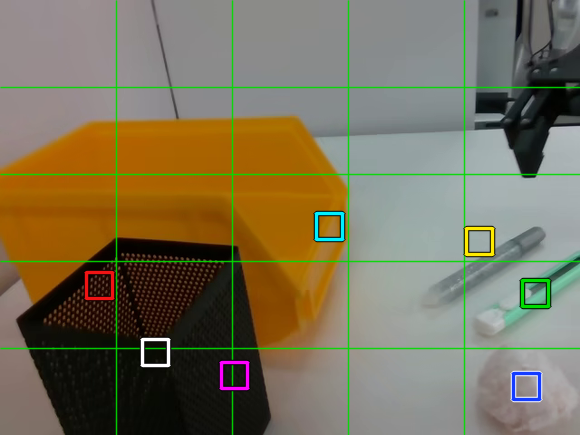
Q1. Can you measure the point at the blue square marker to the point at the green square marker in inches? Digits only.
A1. 4

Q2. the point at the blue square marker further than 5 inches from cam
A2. yep

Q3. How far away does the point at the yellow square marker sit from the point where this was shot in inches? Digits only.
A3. 18

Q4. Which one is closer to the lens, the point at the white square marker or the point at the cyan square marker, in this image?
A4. point at the white square marker

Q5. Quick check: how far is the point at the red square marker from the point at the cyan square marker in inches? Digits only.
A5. 6

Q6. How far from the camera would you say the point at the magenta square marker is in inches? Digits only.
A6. 10

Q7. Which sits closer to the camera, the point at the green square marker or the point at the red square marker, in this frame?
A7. point at the red square marker

